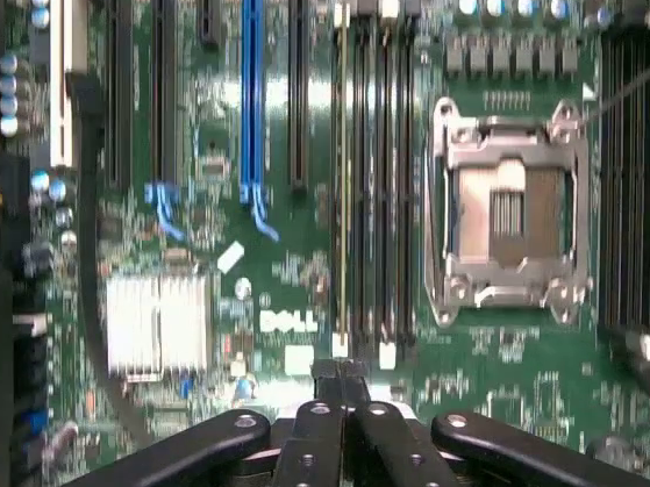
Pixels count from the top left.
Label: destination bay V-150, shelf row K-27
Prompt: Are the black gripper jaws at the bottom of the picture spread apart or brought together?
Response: The gripper jaws are brought together, with their tips meeting near the middle.

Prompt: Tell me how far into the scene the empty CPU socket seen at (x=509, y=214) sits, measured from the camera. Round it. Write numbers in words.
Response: Eight inches.

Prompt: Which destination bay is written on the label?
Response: The destination bay on the label is V-150.

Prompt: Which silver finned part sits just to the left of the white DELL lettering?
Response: The heatsink

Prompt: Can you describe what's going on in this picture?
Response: A black robotic gripper reaches in from the bottom edge over a green Dell circuit board. The board has long slots, a square metal-framed socket on the right and a silver finned heatsink on the left, with many small components scattered around.

